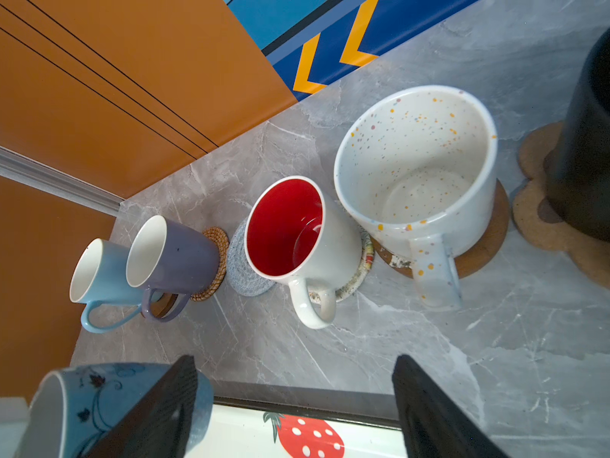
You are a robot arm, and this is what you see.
the red-inside cup near x=297, y=237 to the point at x=33, y=370 straight line (inches): 25.5
camera depth of the speckled cup near x=416, y=166 (inches): 8.9
the light blue flower-patterned cup near x=99, y=400 or the red-inside cup near x=297, y=237 in front: light blue flower-patterned cup
farther item, the wooden coaster near x=162, y=305 vs the paw-print near x=575, y=245: wooden coaster
viewer distance to the point at x=10, y=108 (inches): 17.4
closest to lens, the point at x=542, y=434 or the lavender cup near x=178, y=258: point at x=542, y=434
camera distance the point at x=33, y=370 minus the point at x=591, y=290 (inches): 13.7
